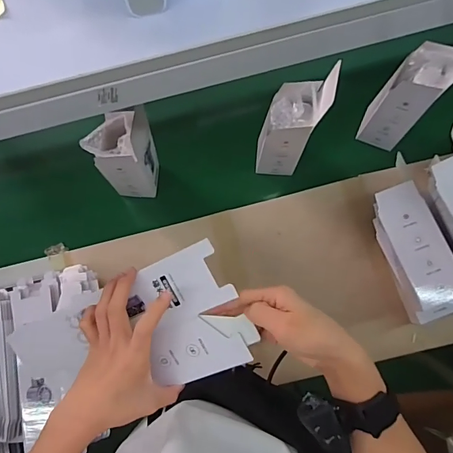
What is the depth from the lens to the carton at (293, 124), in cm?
66.7
